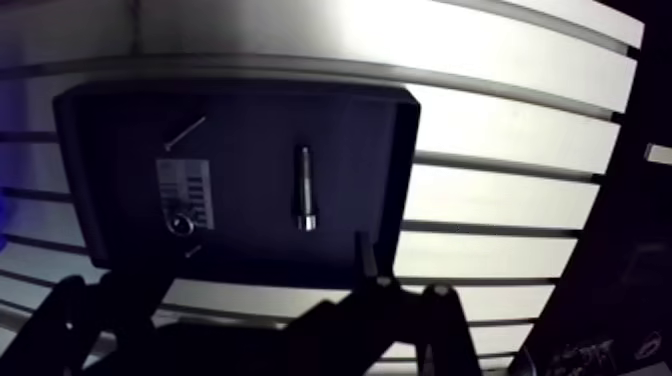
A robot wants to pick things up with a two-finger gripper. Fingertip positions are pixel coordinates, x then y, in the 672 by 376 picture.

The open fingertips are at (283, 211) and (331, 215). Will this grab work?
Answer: Yes

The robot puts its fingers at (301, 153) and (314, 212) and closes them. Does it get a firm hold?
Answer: No

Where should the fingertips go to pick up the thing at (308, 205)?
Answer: [[277, 183], [333, 184]]

